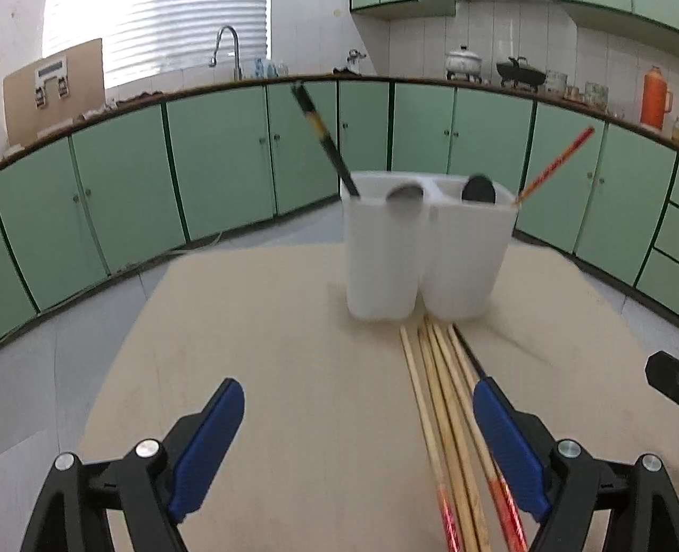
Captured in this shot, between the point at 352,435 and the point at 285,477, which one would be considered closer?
the point at 285,477

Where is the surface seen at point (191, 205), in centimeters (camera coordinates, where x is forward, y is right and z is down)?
(138.1, -68.5, -33.3)

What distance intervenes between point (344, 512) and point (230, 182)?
151.0 centimetres

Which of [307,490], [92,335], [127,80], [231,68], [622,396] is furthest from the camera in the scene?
[231,68]

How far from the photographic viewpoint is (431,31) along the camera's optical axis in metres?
1.890

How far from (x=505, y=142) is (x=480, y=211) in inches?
58.89

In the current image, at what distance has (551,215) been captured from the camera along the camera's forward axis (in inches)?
52.42

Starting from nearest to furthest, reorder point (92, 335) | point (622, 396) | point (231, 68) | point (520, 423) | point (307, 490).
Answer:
point (520, 423)
point (307, 490)
point (622, 396)
point (92, 335)
point (231, 68)

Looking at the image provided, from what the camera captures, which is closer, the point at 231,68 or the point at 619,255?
the point at 619,255

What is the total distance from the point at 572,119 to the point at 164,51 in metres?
2.109

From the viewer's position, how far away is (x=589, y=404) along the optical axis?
19.5 cm

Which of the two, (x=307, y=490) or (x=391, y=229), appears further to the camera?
(x=391, y=229)

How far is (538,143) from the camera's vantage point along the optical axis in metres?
1.244

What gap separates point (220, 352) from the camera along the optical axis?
269 millimetres

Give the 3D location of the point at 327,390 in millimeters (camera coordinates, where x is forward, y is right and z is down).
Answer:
(234, -10, 85)

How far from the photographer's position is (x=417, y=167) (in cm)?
191.8

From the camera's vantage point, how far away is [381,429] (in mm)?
204

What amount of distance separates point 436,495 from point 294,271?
27.8 centimetres

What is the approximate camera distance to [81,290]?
1156 mm

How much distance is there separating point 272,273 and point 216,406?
28.8cm

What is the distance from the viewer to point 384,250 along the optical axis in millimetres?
253

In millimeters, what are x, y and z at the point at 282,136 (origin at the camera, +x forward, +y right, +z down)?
(1496, -287, -692)

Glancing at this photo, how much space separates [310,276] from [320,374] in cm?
14.2
